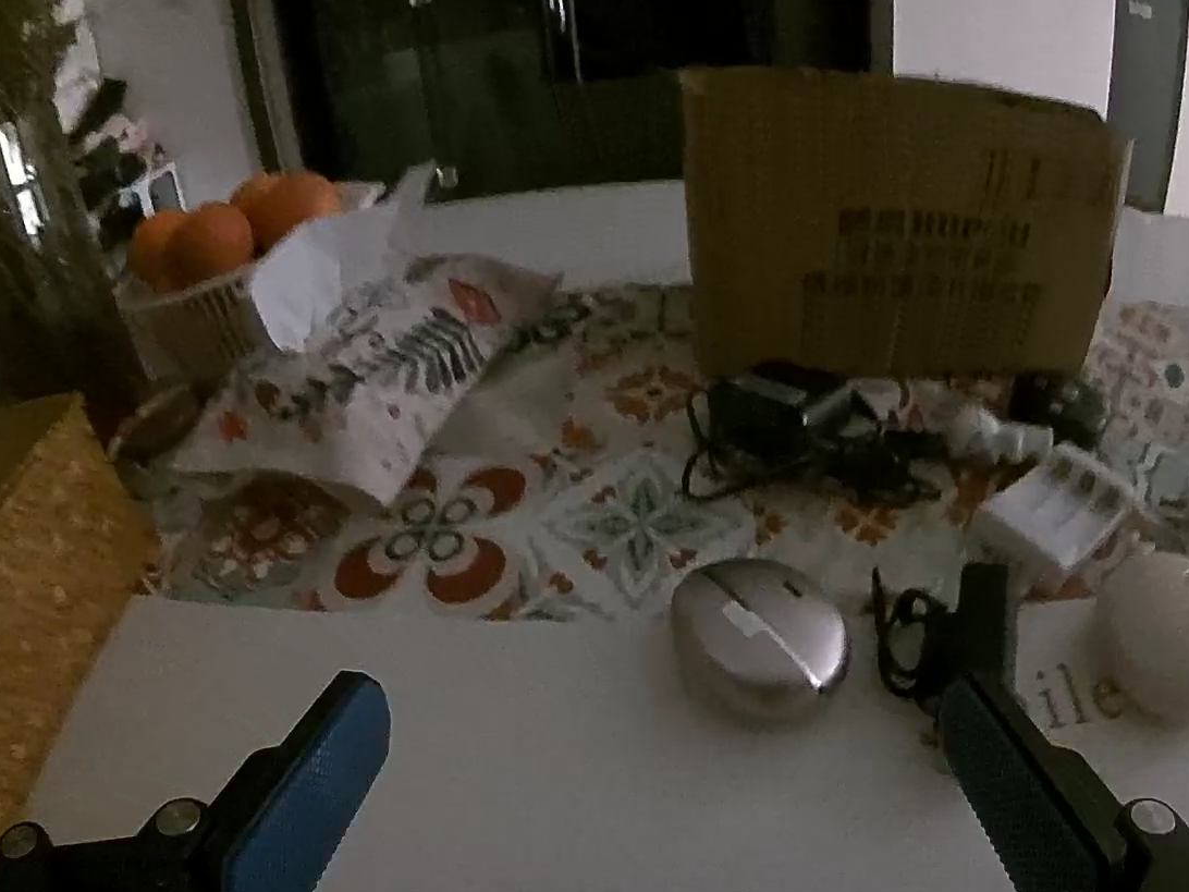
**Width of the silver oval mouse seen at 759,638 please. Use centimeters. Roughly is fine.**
~5 centimeters

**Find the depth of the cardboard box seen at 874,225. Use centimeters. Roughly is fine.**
~29 centimeters

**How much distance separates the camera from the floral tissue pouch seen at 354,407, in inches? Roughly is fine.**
~10 inches

